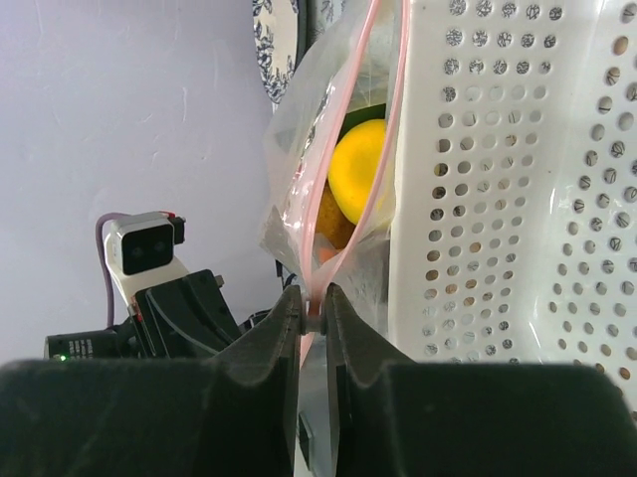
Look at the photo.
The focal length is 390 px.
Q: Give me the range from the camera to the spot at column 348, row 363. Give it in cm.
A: Looks like 7.5 cm.
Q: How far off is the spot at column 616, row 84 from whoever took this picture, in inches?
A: Estimated at 6.6 in.
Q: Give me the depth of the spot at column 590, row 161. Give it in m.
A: The depth is 0.187 m.
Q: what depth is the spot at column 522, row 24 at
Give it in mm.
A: The camera is 170 mm from the spot at column 522, row 24.
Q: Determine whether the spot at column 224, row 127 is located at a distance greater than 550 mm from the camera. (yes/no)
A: Yes.
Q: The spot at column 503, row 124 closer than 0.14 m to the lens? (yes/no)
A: No.
